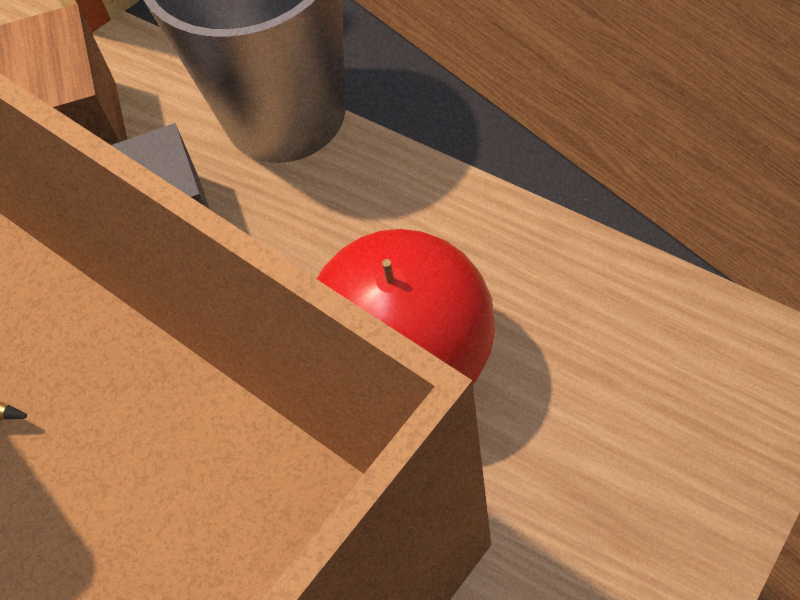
How far off is the surface at (x=347, y=519) from whoever took this picture? (in cm)
About 25.1 centimeters from the camera.
What's the distance between the surface at (x=195, y=179) and the surface at (x=329, y=238)? (in cm)
They're about 5.2 centimeters apart.
Please tell me the depth of the surface at (x=195, y=179) as seen from the camera. (in cm)
It's roughly 41.5 centimeters from the lens.
Along the viewing direction, how far away is the surface at (x=234, y=143)? (in cm)
Estimated at 44.9 centimeters.
